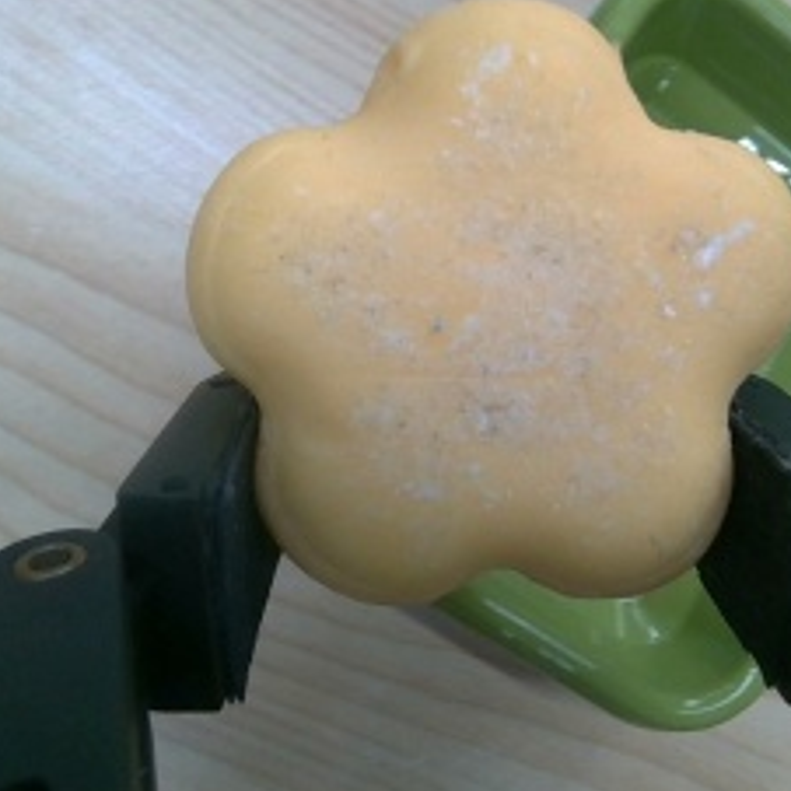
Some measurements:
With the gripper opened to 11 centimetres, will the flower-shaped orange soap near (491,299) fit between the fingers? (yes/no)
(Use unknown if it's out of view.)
Yes
